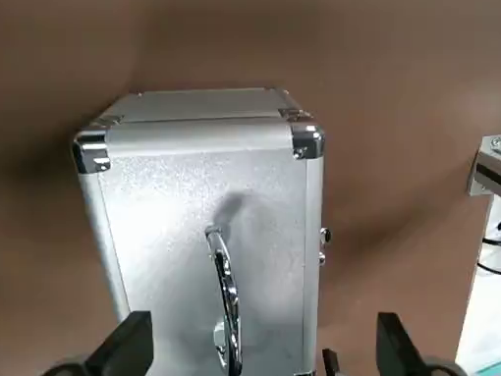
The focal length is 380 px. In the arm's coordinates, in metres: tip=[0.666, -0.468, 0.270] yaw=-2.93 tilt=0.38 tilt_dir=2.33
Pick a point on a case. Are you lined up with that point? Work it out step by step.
Case: at (201, 181)
Where the gripper would land: (243, 200)
Error right in the image ≈ -0.026 m
Error up in the image ≈ 0.017 m
Image right, in the arm's axes = (cos(yaw), sin(yaw)) = (cos(-2.93), sin(-2.93)) = (-0.978, -0.210)
Image up, in the arm's axes = (-sin(yaw), cos(yaw)) = (0.210, -0.978)
Move = error right × image right + error up × image up = -0.026 × (-0.978, -0.210) + 0.017 × (0.210, -0.978) = (0.029, -0.011) m
Target = tip + move = (0.666, -0.468) + (0.029, -0.011) = (0.695, -0.479) m
Distance to move = √(0.029² + (-0.011)²) = 0.031 m
Lined up (within 0.02 m)? 0.031 ≥ 0.02, so no
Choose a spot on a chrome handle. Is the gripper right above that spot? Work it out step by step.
Chrome handle: at (228, 343)
Where the gripper would land: (243, 200)
Error right in the image ≈ -0.019 m
Error up in the image ≈ -0.079 m
Image right, in the arm's axes = (cos(yaw), sin(yaw)) = (cos(-2.93), sin(-2.93)) = (-0.978, -0.210)
Image up, in the arm's axes = (-sin(yaw), cos(yaw)) = (0.210, -0.978)
Move = error right × image right + error up × image up = -0.019 × (-0.978, -0.210) + (-0.079) × (0.210, -0.978) = (0.002, 0.081) m
Target = tip + move = (0.666, -0.468) + (0.002, 0.081) = (0.668, -0.387) m
Distance to move = √(0.002² + 0.081²) = 0.081 m
Lined up (within 0.02 m)? 0.081 ≥ 0.02, so no
